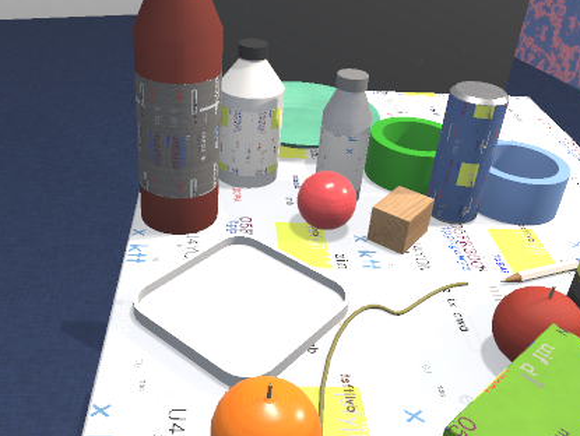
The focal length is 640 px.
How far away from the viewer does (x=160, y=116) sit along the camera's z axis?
0.537m

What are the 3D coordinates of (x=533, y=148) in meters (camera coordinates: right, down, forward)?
(0.261, -0.075, 0.711)

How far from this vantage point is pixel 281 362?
45.9cm

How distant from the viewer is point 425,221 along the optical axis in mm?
626

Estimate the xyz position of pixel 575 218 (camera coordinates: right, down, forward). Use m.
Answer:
(0.294, 0.000, 0.688)

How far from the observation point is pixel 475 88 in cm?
60.8

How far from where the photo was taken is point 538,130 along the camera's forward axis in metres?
0.876

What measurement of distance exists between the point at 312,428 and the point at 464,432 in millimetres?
82

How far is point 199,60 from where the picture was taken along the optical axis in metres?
0.516

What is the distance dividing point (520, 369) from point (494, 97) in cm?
29.0

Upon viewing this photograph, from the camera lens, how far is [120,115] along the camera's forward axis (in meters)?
2.632

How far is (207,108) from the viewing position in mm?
545

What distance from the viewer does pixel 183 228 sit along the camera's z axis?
0.598 metres

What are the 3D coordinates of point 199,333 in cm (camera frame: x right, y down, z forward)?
(-7.0, 8.8, 48.8)
